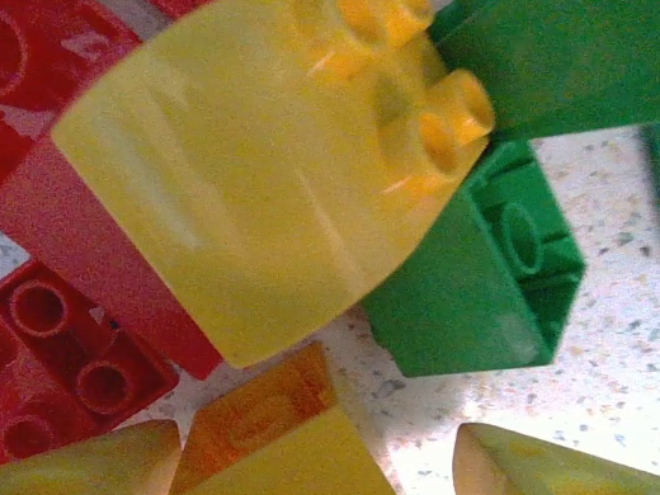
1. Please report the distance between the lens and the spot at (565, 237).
0.095 m
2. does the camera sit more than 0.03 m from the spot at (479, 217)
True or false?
True
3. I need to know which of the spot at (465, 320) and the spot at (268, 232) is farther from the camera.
The spot at (465, 320)
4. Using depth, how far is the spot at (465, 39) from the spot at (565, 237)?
0.046 m
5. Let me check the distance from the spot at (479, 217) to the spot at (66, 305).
0.064 m
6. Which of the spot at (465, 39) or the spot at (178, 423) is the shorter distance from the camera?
The spot at (465, 39)
